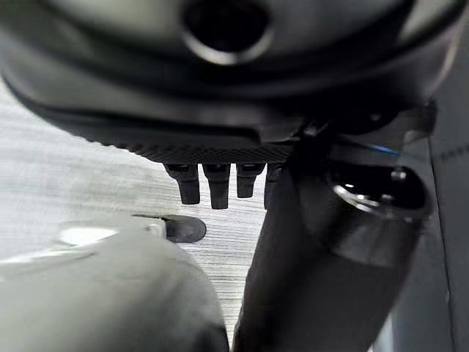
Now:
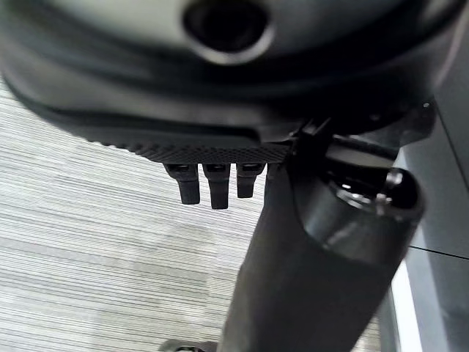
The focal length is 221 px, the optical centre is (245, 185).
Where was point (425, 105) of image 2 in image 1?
on the gripper
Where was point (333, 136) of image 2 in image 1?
on the gripper
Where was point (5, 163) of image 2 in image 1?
out of view
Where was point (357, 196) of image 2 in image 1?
on the gripper
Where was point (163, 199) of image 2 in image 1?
hidden
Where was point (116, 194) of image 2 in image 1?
hidden
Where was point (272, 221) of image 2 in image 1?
on the gripper
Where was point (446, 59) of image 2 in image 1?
on the gripper
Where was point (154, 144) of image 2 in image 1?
on the gripper
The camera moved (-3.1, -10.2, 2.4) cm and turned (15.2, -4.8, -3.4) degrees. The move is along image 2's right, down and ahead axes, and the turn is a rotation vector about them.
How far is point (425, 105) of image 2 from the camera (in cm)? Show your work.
Match in image 1: it moves with the camera, so can't triangulate
Estimated depth ≈ 5.7 cm
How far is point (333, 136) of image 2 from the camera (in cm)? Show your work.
Match in image 1: it moves with the camera, so can't triangulate
Estimated depth ≈ 6.1 cm
